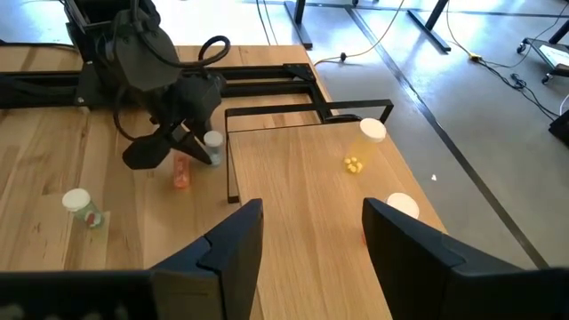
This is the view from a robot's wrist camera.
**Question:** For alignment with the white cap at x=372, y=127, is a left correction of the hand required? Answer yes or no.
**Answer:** no

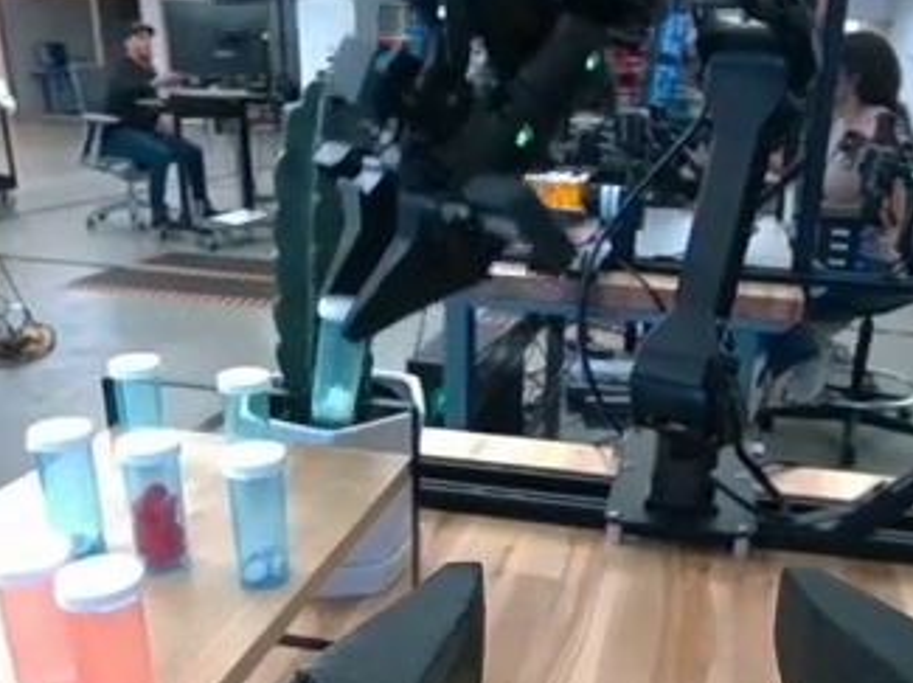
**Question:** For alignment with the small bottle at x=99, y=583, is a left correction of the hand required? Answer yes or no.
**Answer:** yes

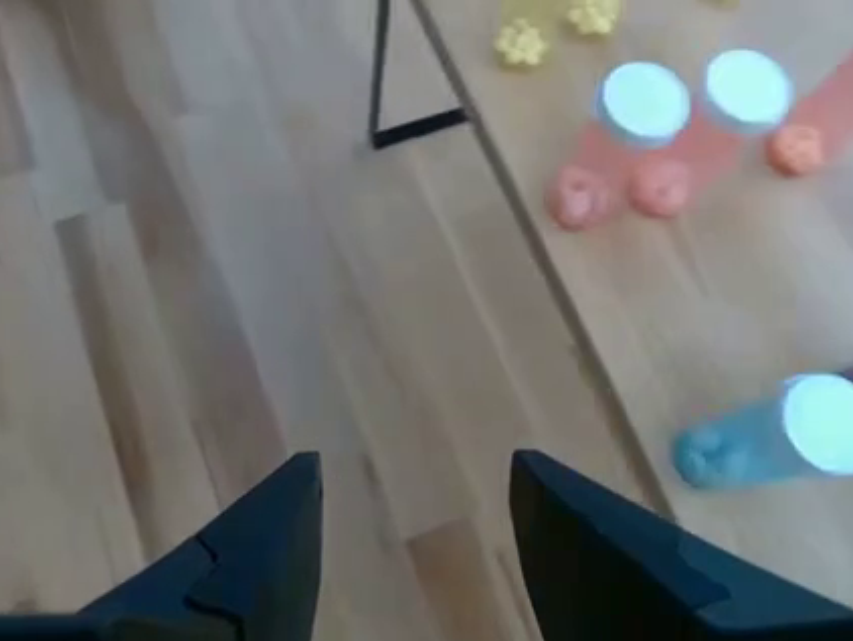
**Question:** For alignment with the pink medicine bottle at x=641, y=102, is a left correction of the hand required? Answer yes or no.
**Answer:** no

